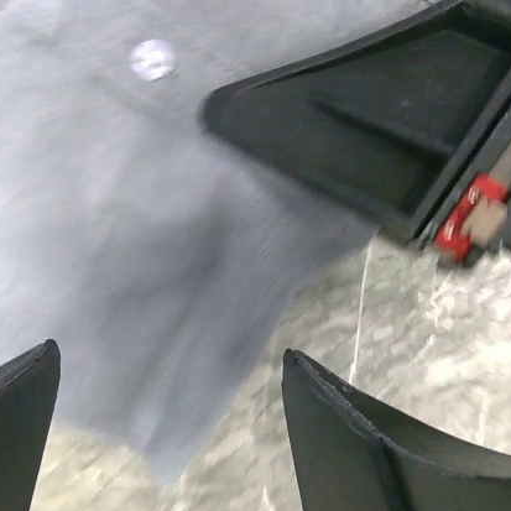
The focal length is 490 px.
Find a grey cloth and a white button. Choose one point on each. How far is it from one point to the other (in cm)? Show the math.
Grey cloth: at (68, 210), depth: about 18.6 cm
White button: at (154, 58), depth: about 17.6 cm
Gap across the image: about 6.3 cm
Depth gap = 18.6 - 17.6 = 1.0 cm
Distance = sqrt(gap across the image^2 + depth gap^2) = sqrt(6.3^2 + 1.0^2) = 6.4 cm
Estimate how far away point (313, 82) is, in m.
0.15
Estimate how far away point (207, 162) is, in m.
0.19
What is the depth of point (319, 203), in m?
0.20
